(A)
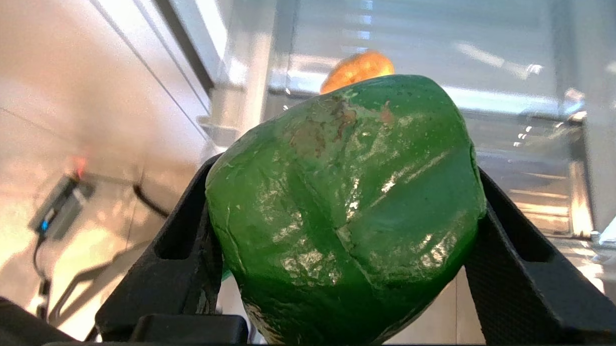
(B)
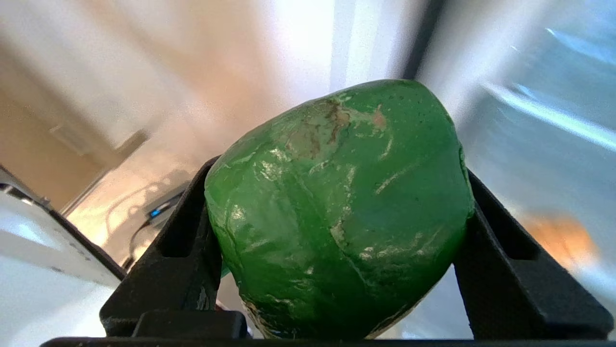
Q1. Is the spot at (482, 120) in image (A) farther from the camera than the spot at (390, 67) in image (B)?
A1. yes

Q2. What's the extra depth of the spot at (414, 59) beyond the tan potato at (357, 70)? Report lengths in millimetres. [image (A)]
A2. approx. 88 millimetres

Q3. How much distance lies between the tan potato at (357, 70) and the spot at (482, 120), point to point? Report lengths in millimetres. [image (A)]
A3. approx. 220 millimetres

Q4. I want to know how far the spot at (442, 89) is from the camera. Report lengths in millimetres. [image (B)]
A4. approx. 364 millimetres

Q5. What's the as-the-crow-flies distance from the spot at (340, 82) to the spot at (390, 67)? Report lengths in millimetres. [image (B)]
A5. approx. 82 millimetres

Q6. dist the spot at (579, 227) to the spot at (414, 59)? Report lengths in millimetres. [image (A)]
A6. approx. 311 millimetres

